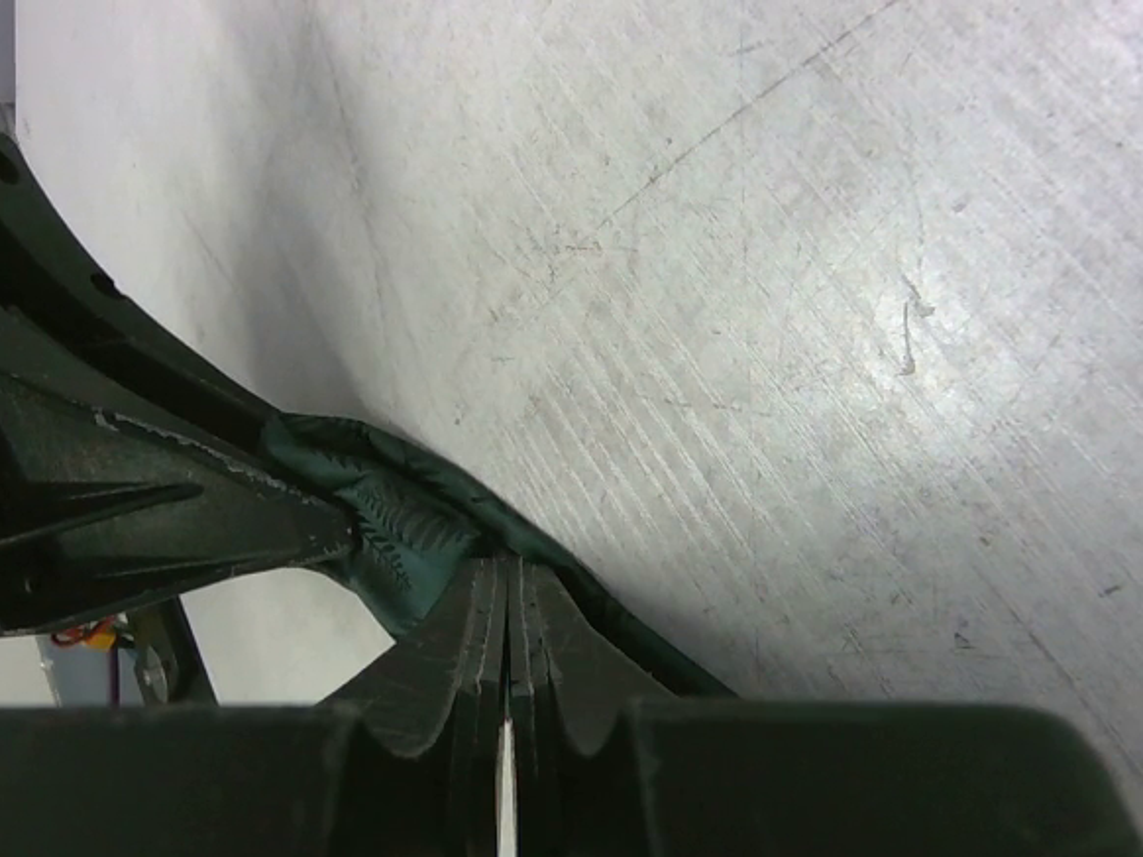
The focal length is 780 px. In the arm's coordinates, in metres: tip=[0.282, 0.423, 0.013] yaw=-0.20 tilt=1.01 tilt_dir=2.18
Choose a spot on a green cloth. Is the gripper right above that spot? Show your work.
Green cloth: at (425, 515)
Spot straight below the gripper: (519, 559)
Error right in the image ≈ -0.023 m
Error up in the image ≈ 0.004 m
Image right, in the arm's axes = (cos(yaw), sin(yaw)) = (cos(-0.20), sin(-0.20)) = (0.980, -0.199)
Image up, in the arm's axes = (-sin(yaw), cos(yaw)) = (0.199, 0.980)
Move = error right × image right + error up × image up = -0.023 × (0.980, -0.199) + 0.004 × (0.199, 0.980) = (-0.022, 0.008) m
New position = tip + move = (0.282, 0.423) + (-0.022, 0.008) = (0.260, 0.431) m
Distance to move = √((-0.022)² + 0.008²) = 0.023 m
Lined up (within 0.02 m)? 0.023 ≥ 0.02, so no
